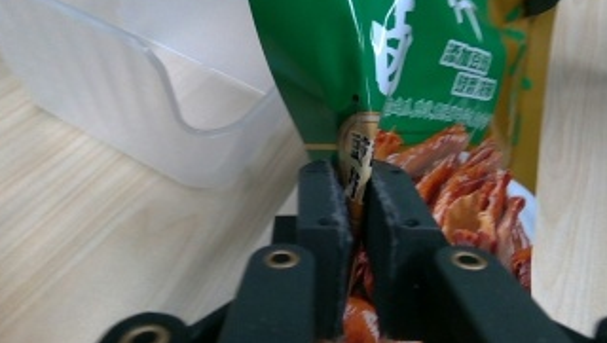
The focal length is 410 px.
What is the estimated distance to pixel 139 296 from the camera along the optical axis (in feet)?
0.568

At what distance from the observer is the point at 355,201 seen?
10.2 cm

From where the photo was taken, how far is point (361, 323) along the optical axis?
0.316ft

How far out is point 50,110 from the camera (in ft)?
0.721

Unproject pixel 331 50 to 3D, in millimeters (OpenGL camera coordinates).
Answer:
(7, 29, -97)

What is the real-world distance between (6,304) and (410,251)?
167 millimetres

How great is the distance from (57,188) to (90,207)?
0.020 m

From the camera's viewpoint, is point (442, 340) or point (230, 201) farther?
point (230, 201)

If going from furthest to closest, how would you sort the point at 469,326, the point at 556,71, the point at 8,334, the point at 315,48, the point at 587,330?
the point at 556,71 → the point at 587,330 → the point at 8,334 → the point at 315,48 → the point at 469,326

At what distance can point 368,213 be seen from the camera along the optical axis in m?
0.097

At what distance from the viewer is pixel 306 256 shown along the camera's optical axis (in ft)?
0.235

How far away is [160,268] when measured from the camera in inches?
7.15

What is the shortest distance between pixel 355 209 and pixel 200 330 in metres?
0.050

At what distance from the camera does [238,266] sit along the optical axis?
7.35 inches

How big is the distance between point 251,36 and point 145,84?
0.099m

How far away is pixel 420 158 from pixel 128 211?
0.137 meters

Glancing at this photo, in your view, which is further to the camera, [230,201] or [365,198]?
[230,201]

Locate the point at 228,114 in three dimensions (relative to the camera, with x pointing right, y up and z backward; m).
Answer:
(-0.044, 0.034, -0.244)

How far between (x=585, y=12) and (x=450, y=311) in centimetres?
45.2

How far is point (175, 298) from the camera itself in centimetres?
17.4

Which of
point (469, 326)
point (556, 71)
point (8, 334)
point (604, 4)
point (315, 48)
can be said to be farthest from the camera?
point (604, 4)

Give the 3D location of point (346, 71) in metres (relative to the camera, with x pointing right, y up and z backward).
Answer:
(0.010, 0.024, -0.098)
